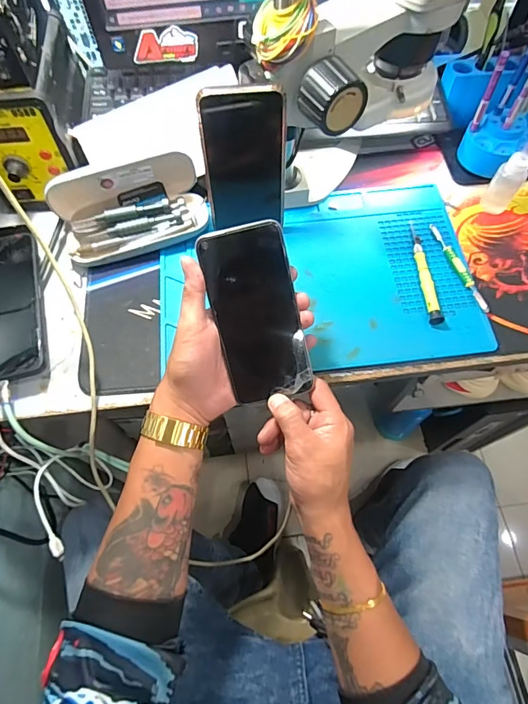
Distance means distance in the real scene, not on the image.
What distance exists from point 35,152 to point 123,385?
266 mm

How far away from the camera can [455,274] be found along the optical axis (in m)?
0.469

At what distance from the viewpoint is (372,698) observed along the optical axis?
343mm

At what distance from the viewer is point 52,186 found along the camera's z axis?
44.7 centimetres

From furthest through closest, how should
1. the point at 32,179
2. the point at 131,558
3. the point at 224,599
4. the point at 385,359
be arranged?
the point at 224,599, the point at 32,179, the point at 385,359, the point at 131,558

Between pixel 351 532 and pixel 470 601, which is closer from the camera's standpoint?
pixel 351 532

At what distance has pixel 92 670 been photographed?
30.6 cm

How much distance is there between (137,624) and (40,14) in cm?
57.5

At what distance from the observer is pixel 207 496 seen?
1.035m

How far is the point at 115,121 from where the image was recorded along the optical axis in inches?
18.42

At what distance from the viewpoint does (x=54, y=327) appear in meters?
0.450

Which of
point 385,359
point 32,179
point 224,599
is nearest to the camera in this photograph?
point 385,359

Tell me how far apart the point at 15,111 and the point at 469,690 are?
2.400ft

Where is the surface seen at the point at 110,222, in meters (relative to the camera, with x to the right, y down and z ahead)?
(-0.171, -0.143, 0.474)

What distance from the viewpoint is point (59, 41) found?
0.466 m

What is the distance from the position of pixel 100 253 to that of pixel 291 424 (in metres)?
0.294

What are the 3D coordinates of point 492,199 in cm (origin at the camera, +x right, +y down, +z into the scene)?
(26.6, -17.8, 49.8)

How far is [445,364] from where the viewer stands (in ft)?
1.426

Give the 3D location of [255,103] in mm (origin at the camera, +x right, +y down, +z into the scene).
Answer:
(-9, -273, 469)

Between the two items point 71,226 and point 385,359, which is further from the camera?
point 71,226

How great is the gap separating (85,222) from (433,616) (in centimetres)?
57.9

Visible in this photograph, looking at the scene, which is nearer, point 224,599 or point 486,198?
point 486,198

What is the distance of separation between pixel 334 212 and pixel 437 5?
206mm
